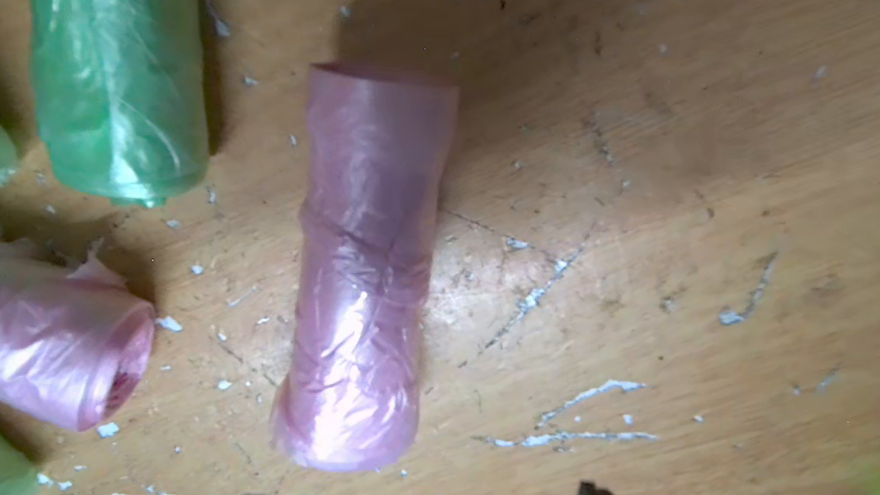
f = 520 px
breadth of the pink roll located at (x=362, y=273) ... 3.4 centimetres.
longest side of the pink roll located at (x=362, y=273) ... 10.2 centimetres.
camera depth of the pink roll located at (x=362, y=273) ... 12.9 centimetres.
